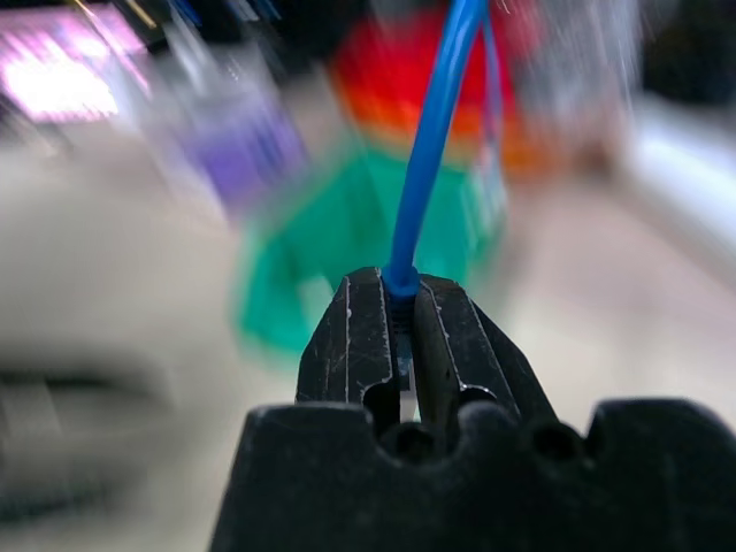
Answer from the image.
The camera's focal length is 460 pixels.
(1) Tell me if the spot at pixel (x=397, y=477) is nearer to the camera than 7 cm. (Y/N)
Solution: Y
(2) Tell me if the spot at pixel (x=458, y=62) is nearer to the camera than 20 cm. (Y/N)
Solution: Y
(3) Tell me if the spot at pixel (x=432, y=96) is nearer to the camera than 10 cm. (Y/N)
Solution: Y
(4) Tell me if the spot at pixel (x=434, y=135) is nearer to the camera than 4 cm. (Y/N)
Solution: N
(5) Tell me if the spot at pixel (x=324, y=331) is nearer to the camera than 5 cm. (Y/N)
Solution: N
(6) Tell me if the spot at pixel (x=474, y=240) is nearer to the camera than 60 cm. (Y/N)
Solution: Y
